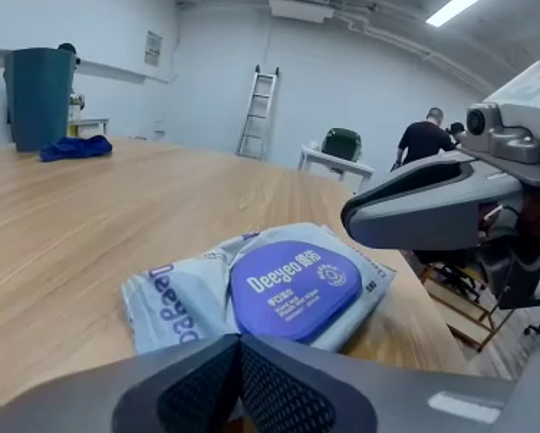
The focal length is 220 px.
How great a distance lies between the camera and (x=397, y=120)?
3.542m

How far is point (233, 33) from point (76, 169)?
435.6 cm

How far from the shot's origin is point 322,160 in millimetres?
1703

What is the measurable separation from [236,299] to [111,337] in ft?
0.257

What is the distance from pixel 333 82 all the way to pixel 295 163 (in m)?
1.581

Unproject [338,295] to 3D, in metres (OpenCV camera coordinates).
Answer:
(0.047, 0.053, 0.142)

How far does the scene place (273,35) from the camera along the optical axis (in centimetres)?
323.3

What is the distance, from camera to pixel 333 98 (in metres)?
3.543

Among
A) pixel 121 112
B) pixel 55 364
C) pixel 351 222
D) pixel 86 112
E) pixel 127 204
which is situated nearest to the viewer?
pixel 55 364

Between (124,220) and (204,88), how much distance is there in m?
4.320

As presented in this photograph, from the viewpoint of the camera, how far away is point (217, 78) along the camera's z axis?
3.556m

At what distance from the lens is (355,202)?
152 millimetres

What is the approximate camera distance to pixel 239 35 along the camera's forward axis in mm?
3261

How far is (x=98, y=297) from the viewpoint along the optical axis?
0.373 ft

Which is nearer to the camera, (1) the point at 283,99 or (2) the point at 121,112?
(2) the point at 121,112

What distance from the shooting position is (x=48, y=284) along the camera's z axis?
0.104 meters

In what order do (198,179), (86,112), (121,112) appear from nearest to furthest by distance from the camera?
(198,179)
(86,112)
(121,112)

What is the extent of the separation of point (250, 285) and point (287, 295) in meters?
0.024

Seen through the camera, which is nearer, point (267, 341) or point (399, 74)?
point (267, 341)

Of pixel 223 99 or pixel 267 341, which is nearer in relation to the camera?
pixel 267 341

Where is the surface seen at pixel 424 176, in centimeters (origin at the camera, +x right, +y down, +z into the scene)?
(12.3, -3.2, 15.7)

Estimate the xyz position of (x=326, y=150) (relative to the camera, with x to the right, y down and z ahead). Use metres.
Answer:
(0.501, -0.576, 1.866)

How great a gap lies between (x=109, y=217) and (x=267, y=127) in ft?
12.934
